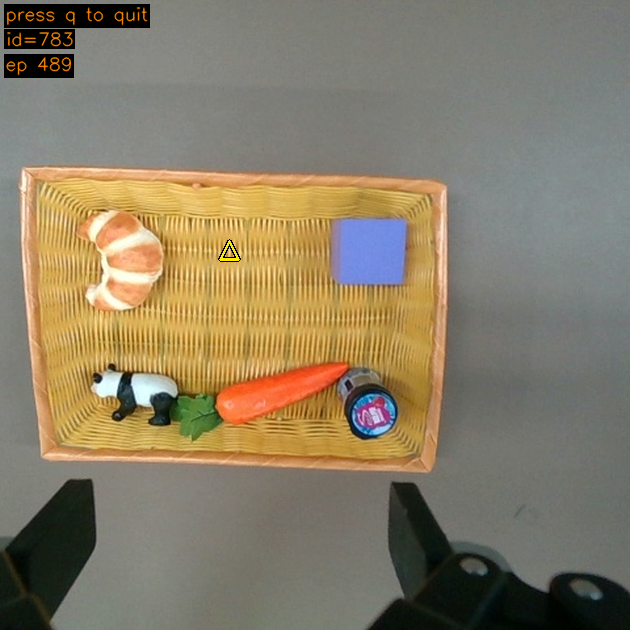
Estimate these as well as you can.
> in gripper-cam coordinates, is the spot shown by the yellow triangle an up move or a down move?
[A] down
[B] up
B
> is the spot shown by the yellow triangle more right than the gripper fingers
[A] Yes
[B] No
B
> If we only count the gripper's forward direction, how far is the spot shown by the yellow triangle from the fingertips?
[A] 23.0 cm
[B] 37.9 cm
B
